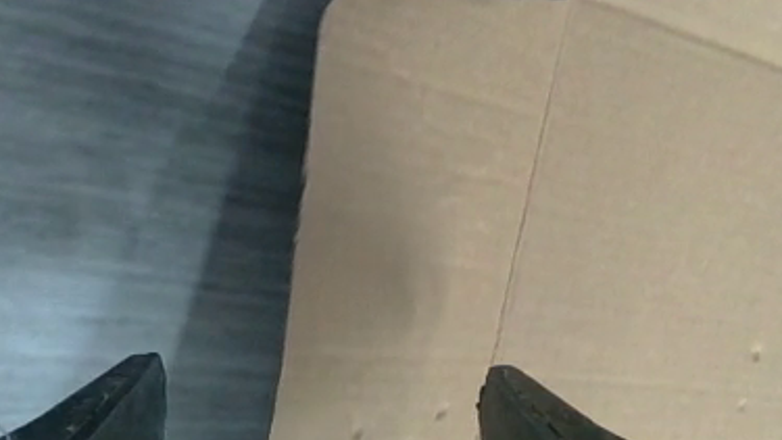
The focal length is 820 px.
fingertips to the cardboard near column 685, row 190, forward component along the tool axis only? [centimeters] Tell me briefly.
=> Around 6.5 centimeters forward.
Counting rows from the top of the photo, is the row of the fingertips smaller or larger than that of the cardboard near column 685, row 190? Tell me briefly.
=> The row number is larger for the fingertips.
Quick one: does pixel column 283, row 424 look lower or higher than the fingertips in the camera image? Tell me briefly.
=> In the camera image, pixel column 283, row 424 appears lower than the fingertips.
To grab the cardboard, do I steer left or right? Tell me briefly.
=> Should be right.
